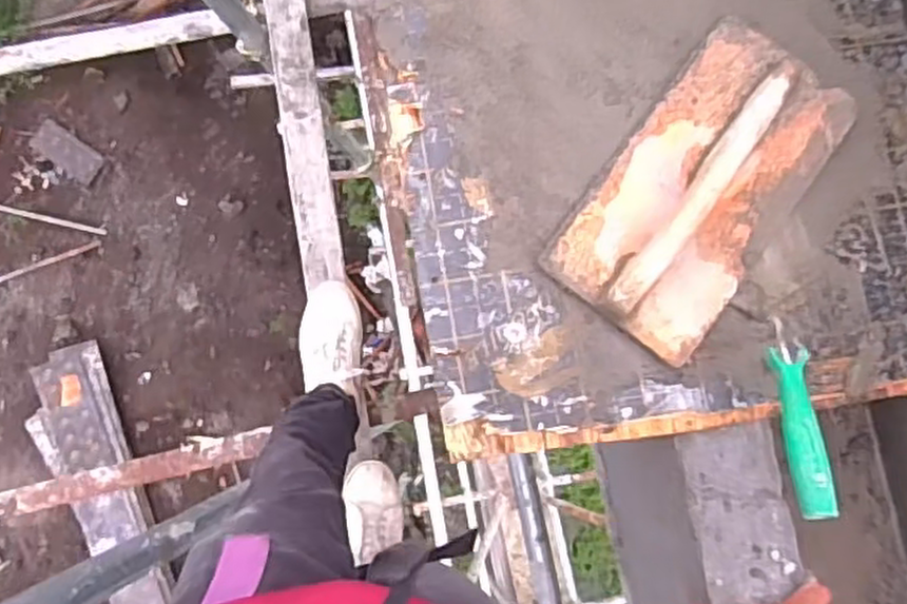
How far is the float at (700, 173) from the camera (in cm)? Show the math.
Edge pixels: (792, 56), (608, 319)
True size ≈ 28.3 cm
Size in the image = √((792 − 608)² + (319 − 56)²) = 321 px
Focal length ≈ 790 px
Depth = focal length × true size / size in the image = 790 × 28.3 / 321 = 69.6 cm
